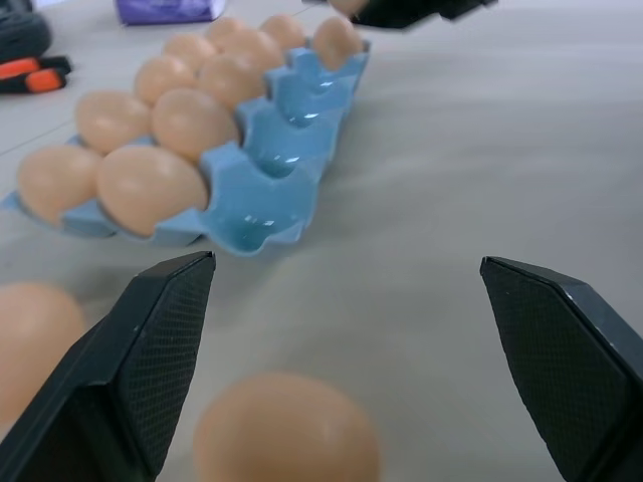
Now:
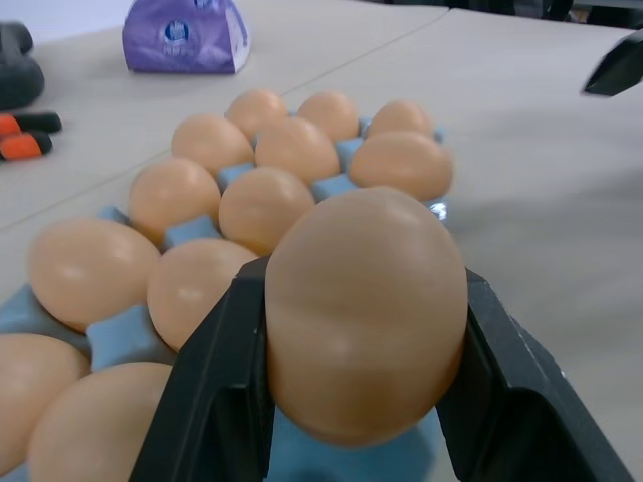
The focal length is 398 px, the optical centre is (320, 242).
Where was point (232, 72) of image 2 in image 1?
[210, 19]
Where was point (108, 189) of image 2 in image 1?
hidden
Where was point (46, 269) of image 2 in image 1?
[86, 119]
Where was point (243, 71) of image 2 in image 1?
[222, 19]
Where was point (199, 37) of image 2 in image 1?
out of view
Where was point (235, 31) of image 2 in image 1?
out of view
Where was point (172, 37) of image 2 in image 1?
out of view
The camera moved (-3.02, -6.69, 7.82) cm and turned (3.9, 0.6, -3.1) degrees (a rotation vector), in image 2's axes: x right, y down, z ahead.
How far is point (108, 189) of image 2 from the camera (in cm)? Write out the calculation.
Match in image 1: hidden, so can't triangulate
Depth ≈ 26.0 cm
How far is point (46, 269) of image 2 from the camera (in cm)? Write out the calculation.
Match in image 1: (86, 119)
Lens distortion: small
Corrected for the turn = (86, 119) rotated by (-3.9, -0.6, 3.1) degrees = (91, 135)
Disparity in y = 135 - 269 = -134 px
Pixels from centre = 135 - 242 = -107 px
Depth = (focal length × move down - pixels from centre × move ahead) / disparity = (398 × (-6.69) - (-107) × 7.82) / (-134) = (-2662.62 - (-836.74)) / (-134) = -1825.88 / (-134) = 13.6 cm
